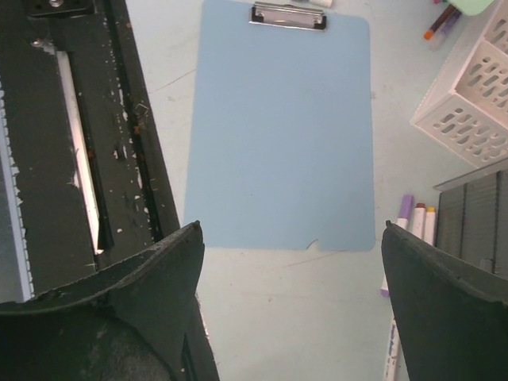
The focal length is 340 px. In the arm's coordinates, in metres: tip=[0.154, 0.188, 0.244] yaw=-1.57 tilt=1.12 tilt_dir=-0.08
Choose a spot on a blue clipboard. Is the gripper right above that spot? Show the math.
Blue clipboard: at (279, 194)
Spot straight below the gripper: (260, 252)
Gap right in the image ≈ 0.021 m
Gap up in the image ≈ 0.066 m
Image right, in the arm's axes = (cos(yaw), sin(yaw)) = (cos(-1.57), sin(-1.57)) = (0.001, -1.000)
Image up, in the arm's axes = (-sin(yaw), cos(yaw)) = (1.000, 0.001)
Move = gap right × image right + gap up × image up = 0.021 × (0.001, -1.000) + 0.066 × (1.000, 0.001) = (0.066, -0.021) m
New position = tip + move = (0.154, 0.188) + (0.066, -0.021) = (0.220, 0.167) m
Length of the move = √(0.066² + (-0.021)²) = 0.069 m
Lined up (within 0.02 m)? 0.069 ≥ 0.02, so no
